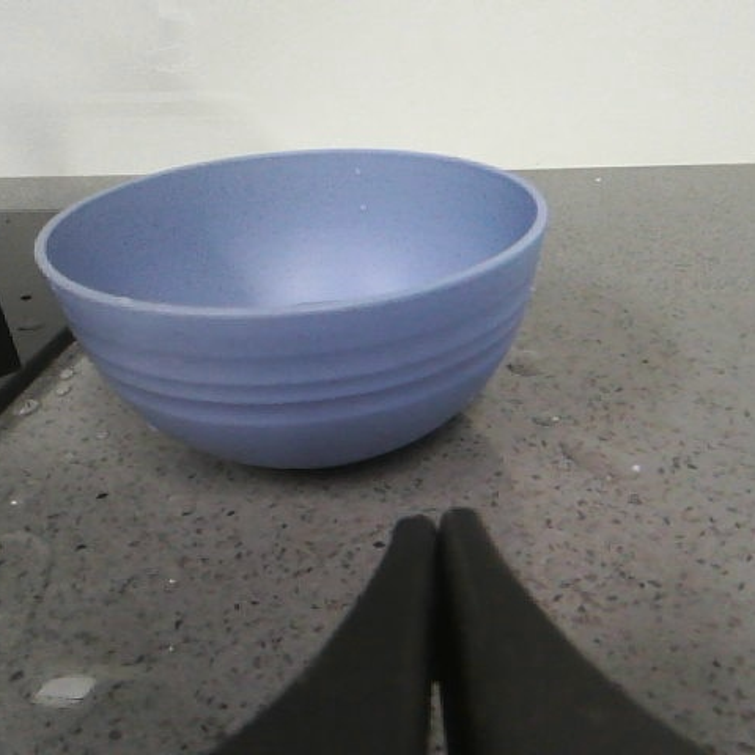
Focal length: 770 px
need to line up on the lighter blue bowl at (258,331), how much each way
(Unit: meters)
left 0.041, up 0.017
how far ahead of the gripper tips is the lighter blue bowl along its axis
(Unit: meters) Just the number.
0.066
